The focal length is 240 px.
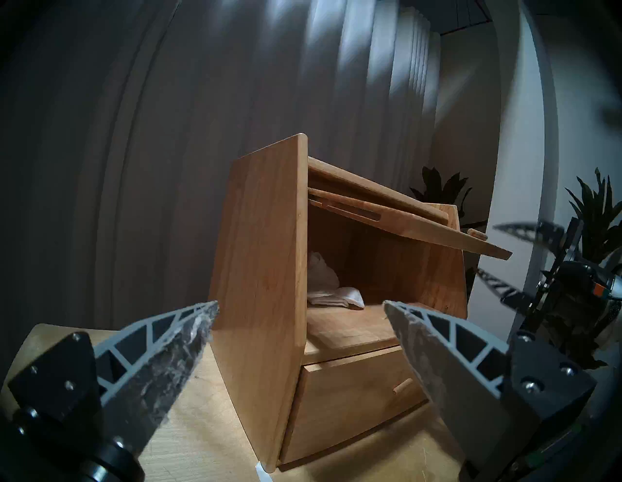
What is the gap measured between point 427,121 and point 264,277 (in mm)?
1944

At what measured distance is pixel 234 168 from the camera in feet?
1.57

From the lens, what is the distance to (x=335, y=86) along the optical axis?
4.073 feet

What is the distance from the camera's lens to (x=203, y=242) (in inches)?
38.27

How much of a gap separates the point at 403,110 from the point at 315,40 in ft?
2.43

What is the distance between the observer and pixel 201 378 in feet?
1.21

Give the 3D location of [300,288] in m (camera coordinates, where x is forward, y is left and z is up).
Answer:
(0.227, 0.007, -0.047)

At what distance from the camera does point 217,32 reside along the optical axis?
87.3 cm

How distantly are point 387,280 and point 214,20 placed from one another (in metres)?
1.26

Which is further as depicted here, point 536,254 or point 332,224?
point 536,254

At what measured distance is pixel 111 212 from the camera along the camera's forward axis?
770 mm

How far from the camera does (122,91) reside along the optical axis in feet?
2.36

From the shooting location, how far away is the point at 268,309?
268 millimetres

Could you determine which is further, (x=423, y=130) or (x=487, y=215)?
(x=423, y=130)

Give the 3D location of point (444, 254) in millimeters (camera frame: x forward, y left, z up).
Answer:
(481, -290, -31)

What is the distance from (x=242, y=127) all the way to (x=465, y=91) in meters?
1.71

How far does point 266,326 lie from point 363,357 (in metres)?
0.12

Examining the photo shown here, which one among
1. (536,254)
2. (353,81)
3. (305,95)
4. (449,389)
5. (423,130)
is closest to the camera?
(449,389)

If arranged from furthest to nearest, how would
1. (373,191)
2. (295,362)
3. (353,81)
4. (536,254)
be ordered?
(353,81) → (536,254) → (373,191) → (295,362)

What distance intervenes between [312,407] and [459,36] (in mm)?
2624

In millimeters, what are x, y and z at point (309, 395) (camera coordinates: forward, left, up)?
(227, -2, -159)

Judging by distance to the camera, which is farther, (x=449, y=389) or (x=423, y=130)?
(x=423, y=130)

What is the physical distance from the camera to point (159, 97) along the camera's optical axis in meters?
0.81
